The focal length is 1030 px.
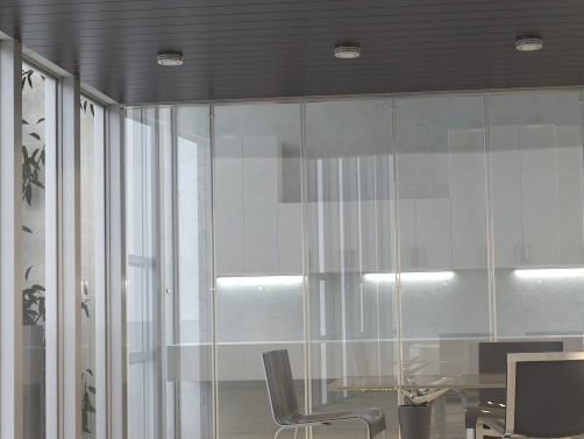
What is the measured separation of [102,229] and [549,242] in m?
3.21

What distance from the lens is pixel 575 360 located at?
4954mm

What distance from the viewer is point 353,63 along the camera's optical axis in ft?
21.3

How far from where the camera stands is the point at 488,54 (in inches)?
247

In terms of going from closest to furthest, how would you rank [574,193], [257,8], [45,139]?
[257,8]
[45,139]
[574,193]

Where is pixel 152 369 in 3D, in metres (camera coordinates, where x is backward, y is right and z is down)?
(-7.55, -1.00, 1.09)

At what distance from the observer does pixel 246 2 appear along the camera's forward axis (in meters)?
5.23

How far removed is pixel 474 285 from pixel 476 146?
100cm

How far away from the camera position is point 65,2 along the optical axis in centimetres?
523

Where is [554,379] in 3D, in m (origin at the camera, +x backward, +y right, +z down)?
(-4.95, 1.28, 0.78)

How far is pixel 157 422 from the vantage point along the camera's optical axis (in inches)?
295

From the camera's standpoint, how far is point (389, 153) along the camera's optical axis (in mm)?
7378

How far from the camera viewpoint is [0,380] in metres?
5.78

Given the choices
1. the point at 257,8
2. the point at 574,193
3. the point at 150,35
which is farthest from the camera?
the point at 574,193

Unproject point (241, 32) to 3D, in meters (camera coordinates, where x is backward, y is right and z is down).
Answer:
(-5.76, -0.28, -1.03)

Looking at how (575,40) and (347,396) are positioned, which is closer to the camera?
(575,40)

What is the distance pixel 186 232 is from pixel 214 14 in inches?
96.8

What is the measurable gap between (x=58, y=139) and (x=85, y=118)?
1.91 ft

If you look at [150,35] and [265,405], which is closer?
[150,35]

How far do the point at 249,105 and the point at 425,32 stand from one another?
6.93ft

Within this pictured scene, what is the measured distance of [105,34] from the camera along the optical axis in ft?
19.1

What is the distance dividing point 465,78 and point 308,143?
1273 millimetres

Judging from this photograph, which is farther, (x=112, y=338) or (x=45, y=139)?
(x=112, y=338)
